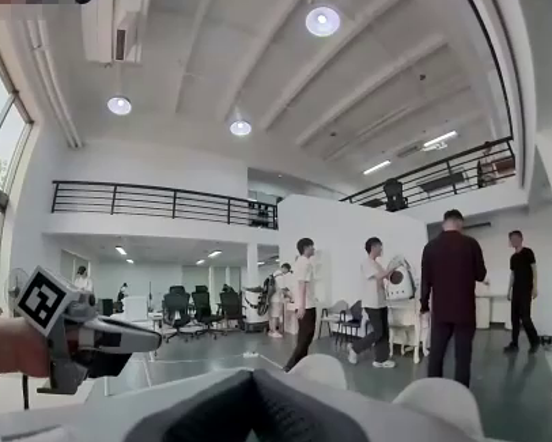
Query: From the camera, how far is point (150, 109)?
Result: Roughly 533 centimetres
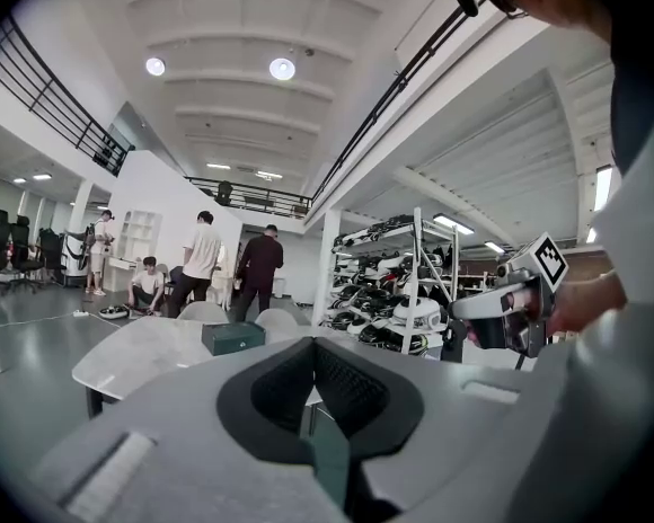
Query: From the camera, how far is point (445, 336)?
Result: Roughly 109 centimetres
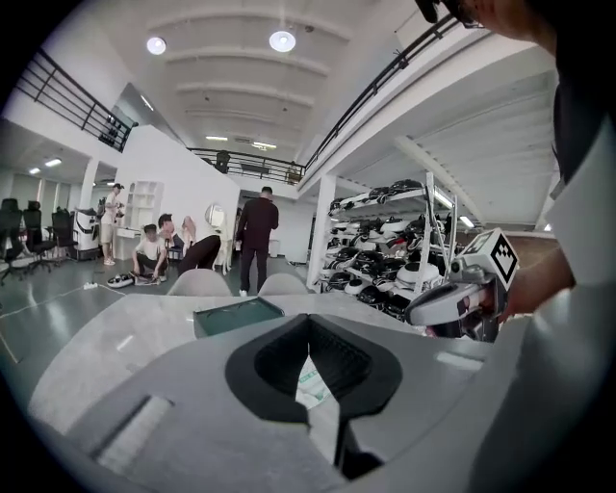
Query: From the camera, how far is point (247, 236)?
Result: Roughly 208 centimetres
